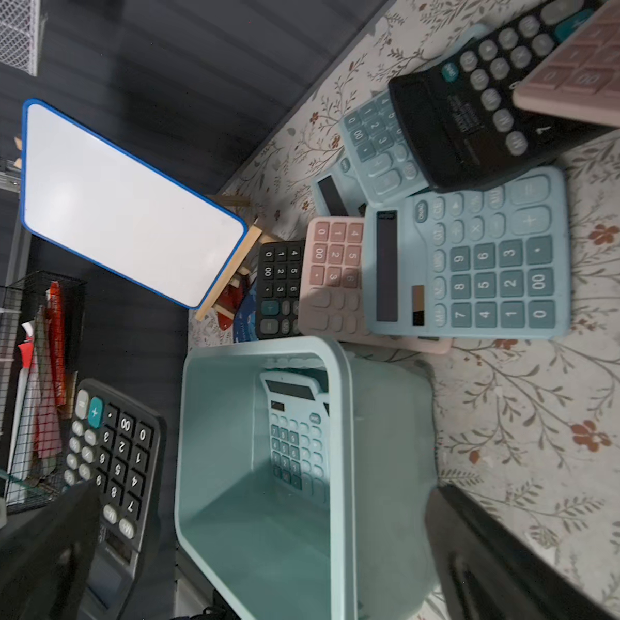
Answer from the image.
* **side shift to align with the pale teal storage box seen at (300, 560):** 3.4cm to the right
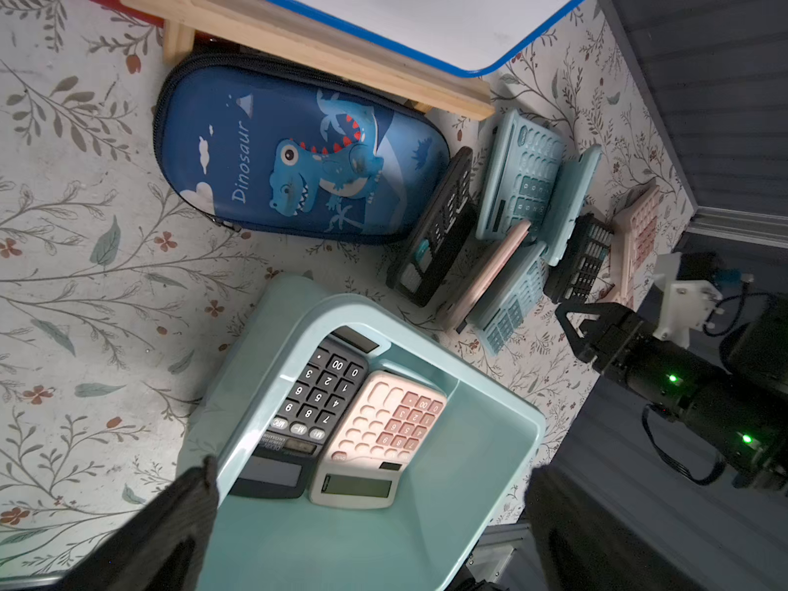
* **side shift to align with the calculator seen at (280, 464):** 8.0cm to the left
